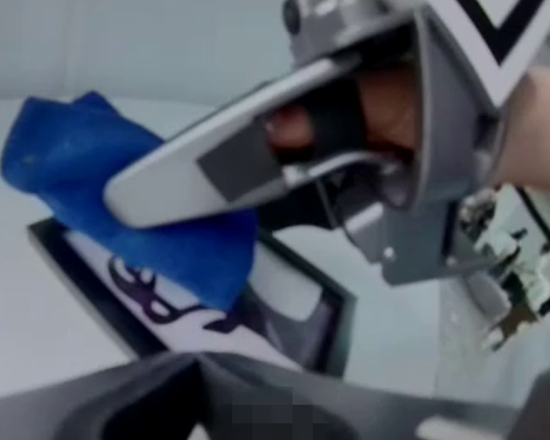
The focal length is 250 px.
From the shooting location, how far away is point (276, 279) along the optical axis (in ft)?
0.625

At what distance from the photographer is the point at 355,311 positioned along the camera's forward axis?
20.6 centimetres

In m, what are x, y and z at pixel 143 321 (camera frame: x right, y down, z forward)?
(-0.064, 0.053, 0.112)

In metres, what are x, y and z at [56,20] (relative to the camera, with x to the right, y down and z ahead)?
(-0.304, -0.321, 0.233)

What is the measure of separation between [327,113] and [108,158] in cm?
10.0

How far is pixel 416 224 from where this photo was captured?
0.129 m

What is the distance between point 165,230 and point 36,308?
8.2 cm

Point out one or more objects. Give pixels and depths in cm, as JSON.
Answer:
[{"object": "cloth", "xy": [59, 158], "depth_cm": 9.0}]

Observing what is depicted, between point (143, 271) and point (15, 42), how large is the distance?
41.1 cm

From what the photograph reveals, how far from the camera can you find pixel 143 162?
0.094 metres

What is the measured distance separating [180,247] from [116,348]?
2.40 inches

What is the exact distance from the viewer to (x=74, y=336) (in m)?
0.090

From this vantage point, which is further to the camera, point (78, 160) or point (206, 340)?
point (206, 340)

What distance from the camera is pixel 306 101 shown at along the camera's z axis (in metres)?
0.095

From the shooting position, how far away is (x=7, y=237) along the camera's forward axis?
10.0 cm

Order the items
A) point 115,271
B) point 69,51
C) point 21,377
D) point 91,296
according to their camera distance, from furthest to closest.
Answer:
1. point 69,51
2. point 115,271
3. point 91,296
4. point 21,377

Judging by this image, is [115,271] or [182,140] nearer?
[182,140]

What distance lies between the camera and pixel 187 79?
0.558m
